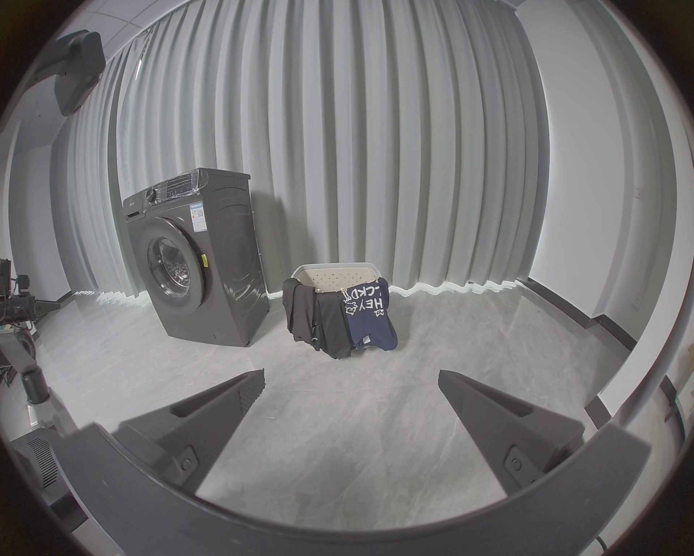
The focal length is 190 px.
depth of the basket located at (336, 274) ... 0.950 m
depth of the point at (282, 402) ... 0.604 m
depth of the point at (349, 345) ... 0.734 m
